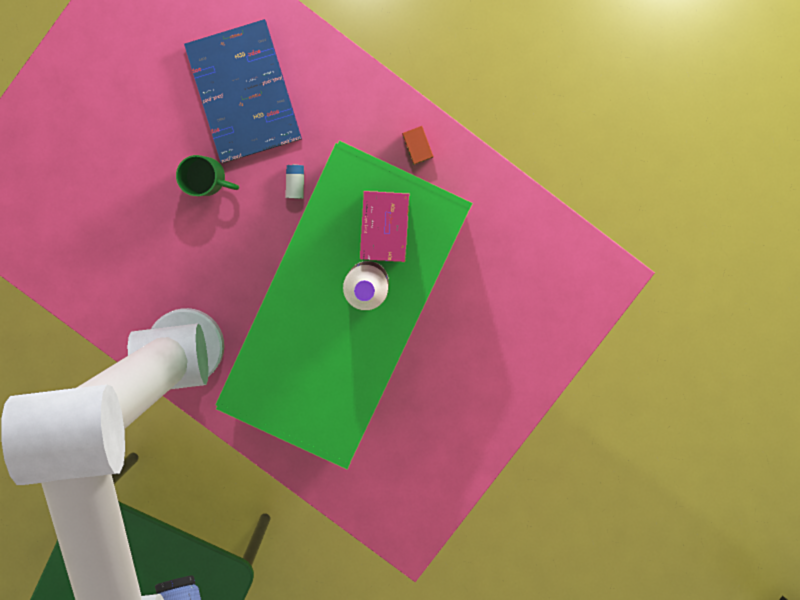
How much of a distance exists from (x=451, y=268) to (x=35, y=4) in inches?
58.40

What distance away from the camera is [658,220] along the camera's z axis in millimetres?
3194

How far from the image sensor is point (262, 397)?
2024 mm

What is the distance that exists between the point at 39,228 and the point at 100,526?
941 millimetres

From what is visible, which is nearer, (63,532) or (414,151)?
(63,532)

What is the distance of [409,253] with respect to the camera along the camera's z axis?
2004mm

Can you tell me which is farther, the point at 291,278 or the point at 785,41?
the point at 785,41

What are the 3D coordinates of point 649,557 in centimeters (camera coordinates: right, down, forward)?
(65.8, 67.9, 326.9)

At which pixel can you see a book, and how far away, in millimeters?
[243, 91], 2270 millimeters

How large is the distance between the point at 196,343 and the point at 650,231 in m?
1.495

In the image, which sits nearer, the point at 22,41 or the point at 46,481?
the point at 46,481

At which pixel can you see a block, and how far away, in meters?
(417,145), 2.252 meters

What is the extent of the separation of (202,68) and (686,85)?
1420 millimetres

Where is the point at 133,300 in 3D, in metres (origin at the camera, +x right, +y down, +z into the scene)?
(-0.500, 0.001, 2.328)

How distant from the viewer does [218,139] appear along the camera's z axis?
2.277 meters

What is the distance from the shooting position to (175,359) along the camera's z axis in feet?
6.586

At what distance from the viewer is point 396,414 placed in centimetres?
234.6

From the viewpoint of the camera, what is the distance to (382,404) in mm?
2344

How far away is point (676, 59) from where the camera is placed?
10.367 ft
